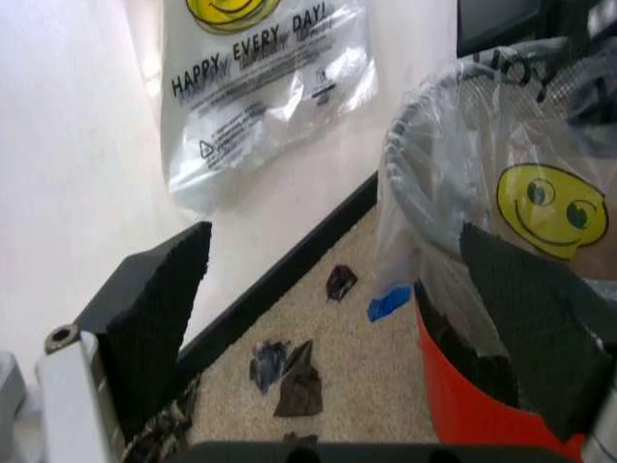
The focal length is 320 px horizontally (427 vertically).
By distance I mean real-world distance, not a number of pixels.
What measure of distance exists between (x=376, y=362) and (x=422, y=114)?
27.7cm

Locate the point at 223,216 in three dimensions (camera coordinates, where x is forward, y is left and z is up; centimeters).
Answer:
(47.1, 12.6, 1.6)

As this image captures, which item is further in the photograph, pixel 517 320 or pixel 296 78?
pixel 296 78

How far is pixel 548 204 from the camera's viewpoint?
302 millimetres

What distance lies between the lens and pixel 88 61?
0.332 meters

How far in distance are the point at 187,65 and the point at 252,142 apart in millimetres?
106

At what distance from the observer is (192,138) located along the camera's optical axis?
384mm

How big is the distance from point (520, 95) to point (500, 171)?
56 mm

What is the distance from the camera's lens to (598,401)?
0.240 ft

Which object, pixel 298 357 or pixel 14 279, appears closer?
pixel 14 279

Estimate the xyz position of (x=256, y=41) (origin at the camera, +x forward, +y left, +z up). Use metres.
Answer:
(0.402, 0.066, 0.181)

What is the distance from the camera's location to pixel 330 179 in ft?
1.912

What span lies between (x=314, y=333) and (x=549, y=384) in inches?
17.44

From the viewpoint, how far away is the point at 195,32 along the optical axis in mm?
377

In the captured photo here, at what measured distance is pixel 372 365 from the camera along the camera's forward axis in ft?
1.491

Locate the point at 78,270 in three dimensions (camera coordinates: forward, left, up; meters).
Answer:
(0.375, 0.274, -0.035)

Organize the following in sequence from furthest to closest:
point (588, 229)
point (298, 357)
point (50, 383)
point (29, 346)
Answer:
point (298, 357) > point (29, 346) > point (588, 229) > point (50, 383)

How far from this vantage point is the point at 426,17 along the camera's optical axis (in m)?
0.630

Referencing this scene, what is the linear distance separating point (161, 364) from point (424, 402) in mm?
389

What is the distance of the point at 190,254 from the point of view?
10.8 centimetres

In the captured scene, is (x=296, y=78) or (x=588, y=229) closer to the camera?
(x=588, y=229)

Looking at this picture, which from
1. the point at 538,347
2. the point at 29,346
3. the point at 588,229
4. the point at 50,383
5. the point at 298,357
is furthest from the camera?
the point at 298,357

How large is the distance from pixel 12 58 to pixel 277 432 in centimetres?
42.2
